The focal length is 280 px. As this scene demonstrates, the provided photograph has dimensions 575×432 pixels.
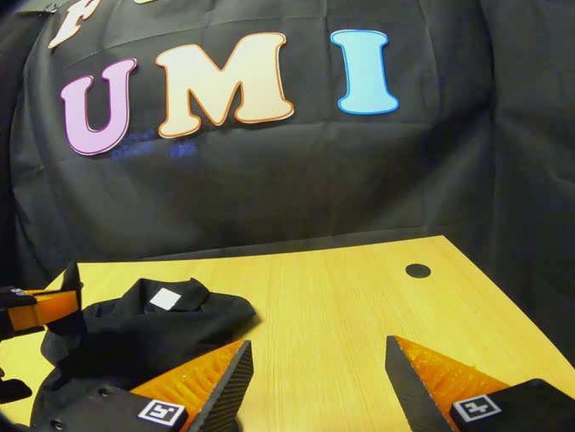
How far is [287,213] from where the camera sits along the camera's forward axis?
75.0 centimetres

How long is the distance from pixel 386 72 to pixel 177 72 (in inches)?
21.20

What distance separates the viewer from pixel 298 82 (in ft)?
2.059

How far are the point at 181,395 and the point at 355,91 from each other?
2.429 ft

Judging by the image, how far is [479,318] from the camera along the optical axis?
0.326m

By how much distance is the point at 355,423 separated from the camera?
212 millimetres

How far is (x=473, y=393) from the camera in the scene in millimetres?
65

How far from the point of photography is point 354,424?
211 mm

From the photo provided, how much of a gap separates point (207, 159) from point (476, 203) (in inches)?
32.63

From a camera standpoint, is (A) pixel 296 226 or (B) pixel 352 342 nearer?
(B) pixel 352 342

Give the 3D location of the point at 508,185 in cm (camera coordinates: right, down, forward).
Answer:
(70.3, -13.5, 69.1)

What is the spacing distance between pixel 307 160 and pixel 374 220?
0.278 m

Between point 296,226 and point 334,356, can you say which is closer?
point 334,356

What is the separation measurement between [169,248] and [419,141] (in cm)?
78.6

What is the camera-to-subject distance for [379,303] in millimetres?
416

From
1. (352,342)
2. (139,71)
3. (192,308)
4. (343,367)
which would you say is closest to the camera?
(343,367)

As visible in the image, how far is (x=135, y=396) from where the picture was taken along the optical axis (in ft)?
0.223

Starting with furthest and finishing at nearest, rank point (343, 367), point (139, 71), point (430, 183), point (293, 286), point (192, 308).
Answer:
point (430, 183) > point (139, 71) > point (293, 286) > point (192, 308) > point (343, 367)

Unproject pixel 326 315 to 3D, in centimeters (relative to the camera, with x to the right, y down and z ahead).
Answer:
(6.0, 17.5, 40.8)

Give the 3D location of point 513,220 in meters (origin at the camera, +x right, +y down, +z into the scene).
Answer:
(0.728, -0.007, 0.690)

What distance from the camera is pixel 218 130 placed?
65.9 centimetres

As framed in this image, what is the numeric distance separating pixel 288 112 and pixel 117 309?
625mm

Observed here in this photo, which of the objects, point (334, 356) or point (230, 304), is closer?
point (334, 356)
